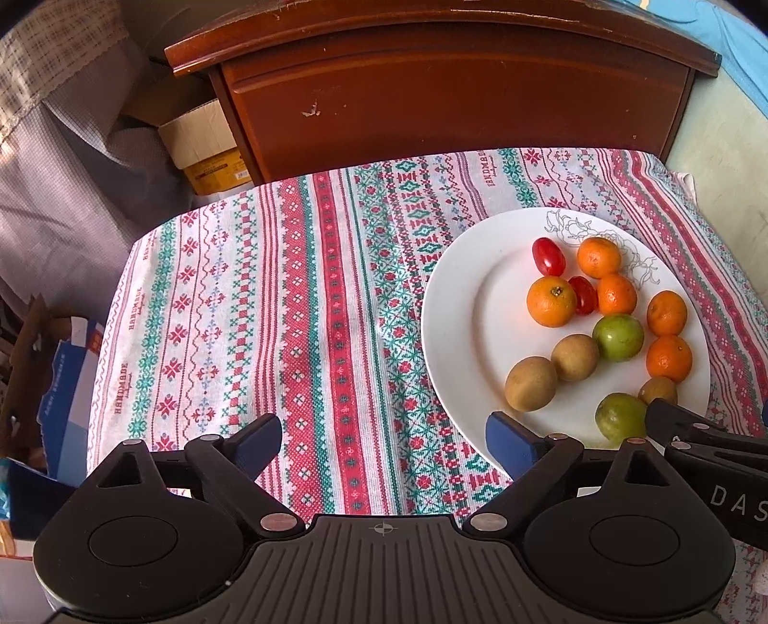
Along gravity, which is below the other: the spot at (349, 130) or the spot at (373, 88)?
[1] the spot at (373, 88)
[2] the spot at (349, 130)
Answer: [2]
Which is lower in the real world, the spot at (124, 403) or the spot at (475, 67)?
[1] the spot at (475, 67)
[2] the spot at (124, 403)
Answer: [2]
